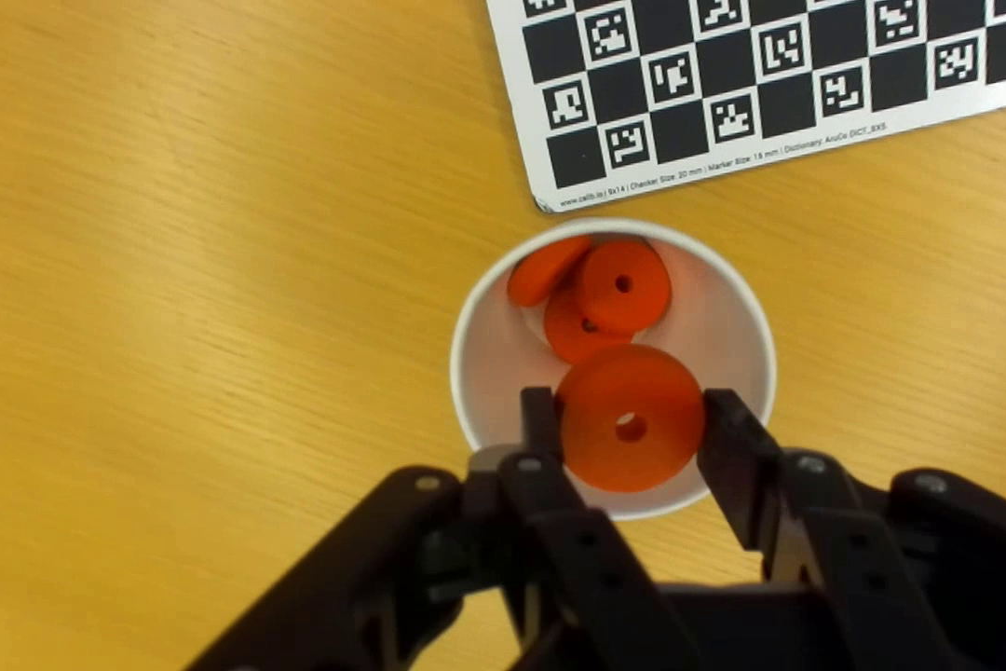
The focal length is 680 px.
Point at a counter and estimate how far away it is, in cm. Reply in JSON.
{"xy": [188, 280], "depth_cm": 30.3}
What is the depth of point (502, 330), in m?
0.258
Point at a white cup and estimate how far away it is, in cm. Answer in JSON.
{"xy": [494, 382], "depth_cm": 23.0}
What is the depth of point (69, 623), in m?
0.370
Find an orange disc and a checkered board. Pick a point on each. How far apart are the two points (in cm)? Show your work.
Orange disc: at (602, 458), depth ≈ 16.1 cm
Checkered board: at (783, 102), depth ≈ 25.7 cm
Gap across the image ≈ 14.3 cm
Depth gap = 25.7 − 16.1 = 9.6 cm
Distance = √(gap across the image² + depth gap²) = √(14.3² + 9.6²) = 17.2 cm
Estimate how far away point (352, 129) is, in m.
0.278
